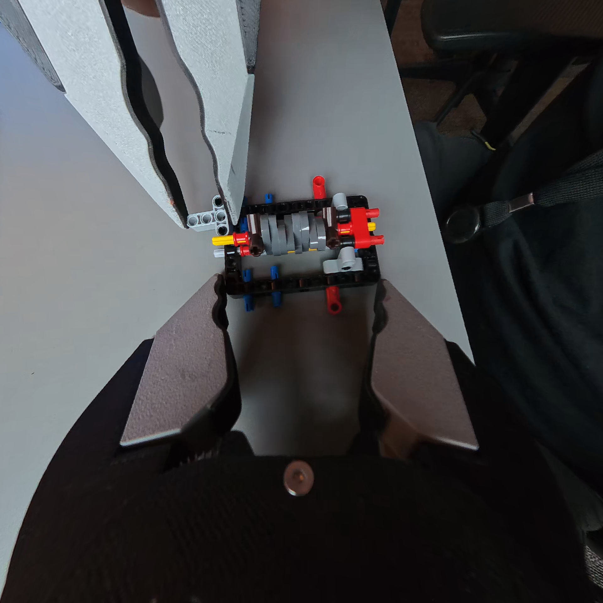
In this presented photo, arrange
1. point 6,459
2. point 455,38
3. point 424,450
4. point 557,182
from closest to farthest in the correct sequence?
point 424,450 → point 6,459 → point 557,182 → point 455,38

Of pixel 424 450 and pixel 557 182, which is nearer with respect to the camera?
pixel 424 450

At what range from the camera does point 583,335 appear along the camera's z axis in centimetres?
15.5

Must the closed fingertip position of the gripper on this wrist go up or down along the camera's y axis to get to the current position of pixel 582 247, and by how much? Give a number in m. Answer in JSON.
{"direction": "up", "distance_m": 0.018}

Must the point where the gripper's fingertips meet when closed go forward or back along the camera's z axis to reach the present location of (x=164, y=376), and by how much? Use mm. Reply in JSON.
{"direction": "back", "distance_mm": 77}

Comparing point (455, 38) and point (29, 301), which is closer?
point (29, 301)

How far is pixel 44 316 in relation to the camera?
5.54 inches

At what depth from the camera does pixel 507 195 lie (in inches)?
7.71

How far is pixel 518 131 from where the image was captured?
3.018 ft

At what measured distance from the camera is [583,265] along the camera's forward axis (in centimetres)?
15.5

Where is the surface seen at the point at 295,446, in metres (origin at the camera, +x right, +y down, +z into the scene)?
(-0.003, 0.076, 0.132)

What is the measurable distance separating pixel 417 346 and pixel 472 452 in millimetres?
34

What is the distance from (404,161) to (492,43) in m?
0.20

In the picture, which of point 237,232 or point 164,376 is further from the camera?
point 237,232

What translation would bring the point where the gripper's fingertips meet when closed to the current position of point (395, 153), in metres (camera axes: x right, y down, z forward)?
(0.067, -0.089, 0.025)

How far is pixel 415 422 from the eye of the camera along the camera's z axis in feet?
0.21

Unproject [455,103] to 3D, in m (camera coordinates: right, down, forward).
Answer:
(0.550, -0.708, 0.902)

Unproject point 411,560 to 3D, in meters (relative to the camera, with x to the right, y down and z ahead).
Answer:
(0.017, 0.041, 0.040)

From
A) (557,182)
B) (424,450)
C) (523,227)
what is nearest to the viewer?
(424,450)

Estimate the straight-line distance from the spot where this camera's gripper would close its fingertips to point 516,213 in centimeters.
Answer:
16.5

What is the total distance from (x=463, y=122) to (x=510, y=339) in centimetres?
118.8

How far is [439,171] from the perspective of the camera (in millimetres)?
295

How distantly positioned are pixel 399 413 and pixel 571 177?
0.19m

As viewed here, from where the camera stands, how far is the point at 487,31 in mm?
234

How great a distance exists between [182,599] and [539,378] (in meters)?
0.24

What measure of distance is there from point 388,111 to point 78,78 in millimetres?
182

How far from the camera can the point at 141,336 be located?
0.14 m
